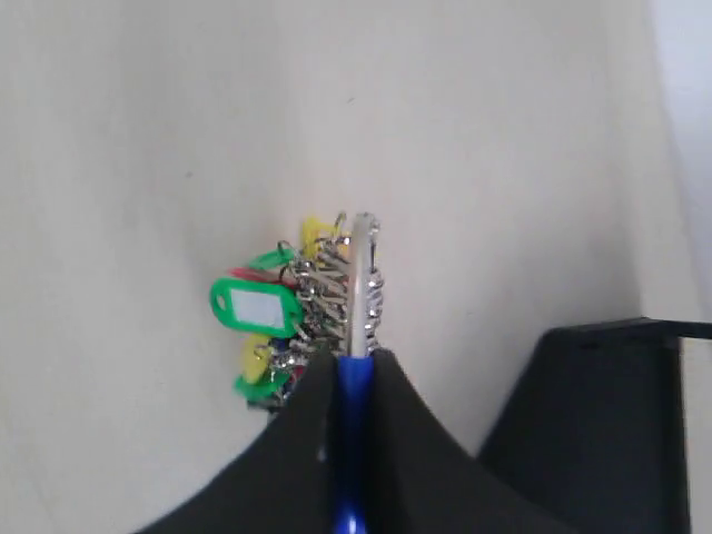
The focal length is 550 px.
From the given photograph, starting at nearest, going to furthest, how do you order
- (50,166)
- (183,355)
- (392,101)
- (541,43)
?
1. (50,166)
2. (183,355)
3. (392,101)
4. (541,43)

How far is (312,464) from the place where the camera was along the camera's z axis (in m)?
0.074

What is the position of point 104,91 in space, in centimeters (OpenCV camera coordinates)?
(-11.0, -6.7, 24.4)

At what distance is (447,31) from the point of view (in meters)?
0.336

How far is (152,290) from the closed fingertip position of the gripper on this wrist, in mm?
162

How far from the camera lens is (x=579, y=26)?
39.2cm

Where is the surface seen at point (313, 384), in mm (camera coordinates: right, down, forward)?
(-7, 25, 98)

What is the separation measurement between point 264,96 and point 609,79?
26.9 centimetres

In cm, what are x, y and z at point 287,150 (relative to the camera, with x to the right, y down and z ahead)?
(-3.5, -4.9, 28.5)

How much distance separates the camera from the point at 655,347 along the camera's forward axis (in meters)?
0.392

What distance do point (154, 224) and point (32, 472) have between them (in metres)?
0.114

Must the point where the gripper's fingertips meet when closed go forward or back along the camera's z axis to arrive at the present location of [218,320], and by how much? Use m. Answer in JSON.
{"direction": "forward", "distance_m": 0.146}

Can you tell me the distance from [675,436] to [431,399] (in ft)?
0.664

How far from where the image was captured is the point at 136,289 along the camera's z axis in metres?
0.250

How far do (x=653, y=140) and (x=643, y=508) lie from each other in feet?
0.881

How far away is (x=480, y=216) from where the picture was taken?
0.346m

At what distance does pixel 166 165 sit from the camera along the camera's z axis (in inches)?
10.11

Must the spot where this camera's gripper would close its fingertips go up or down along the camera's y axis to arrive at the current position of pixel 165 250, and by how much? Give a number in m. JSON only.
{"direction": "up", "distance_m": 0.029}

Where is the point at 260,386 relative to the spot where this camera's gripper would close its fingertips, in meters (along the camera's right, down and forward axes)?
(-0.044, 0.036, 0.143)

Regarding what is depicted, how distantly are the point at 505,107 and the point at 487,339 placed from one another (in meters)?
0.150

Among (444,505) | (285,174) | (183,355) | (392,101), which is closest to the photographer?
(444,505)

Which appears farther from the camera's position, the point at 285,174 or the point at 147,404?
the point at 285,174

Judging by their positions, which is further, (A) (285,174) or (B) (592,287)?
(B) (592,287)

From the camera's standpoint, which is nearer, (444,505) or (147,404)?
(444,505)

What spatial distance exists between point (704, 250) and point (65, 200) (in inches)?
17.81

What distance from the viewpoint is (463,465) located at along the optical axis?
0.245ft

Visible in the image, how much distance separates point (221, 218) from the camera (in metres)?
0.269
